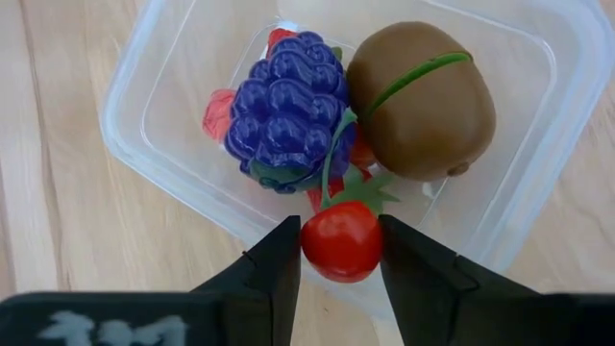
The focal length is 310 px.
the green stem @ (449, 58) to the small round red toy fruit @ (340, 234) straight line: 7 centimetres
